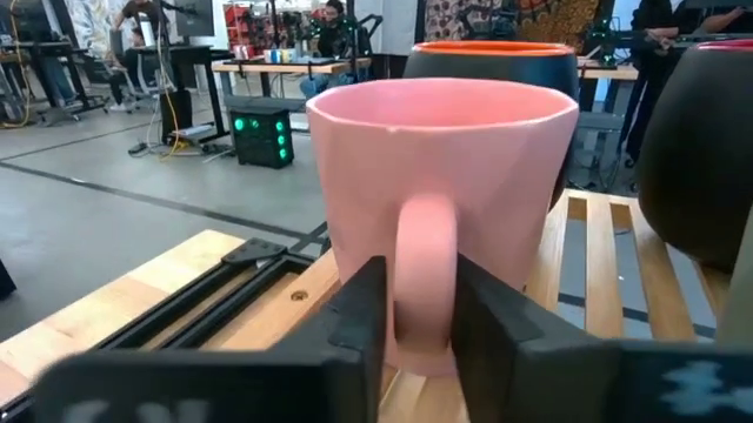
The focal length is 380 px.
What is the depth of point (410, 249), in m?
0.09
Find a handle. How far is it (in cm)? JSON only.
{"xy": [427, 223], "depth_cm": 8.8}
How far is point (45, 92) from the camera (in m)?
4.92
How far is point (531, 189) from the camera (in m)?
0.10
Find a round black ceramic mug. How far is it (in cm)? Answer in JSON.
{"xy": [694, 172], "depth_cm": 17.0}
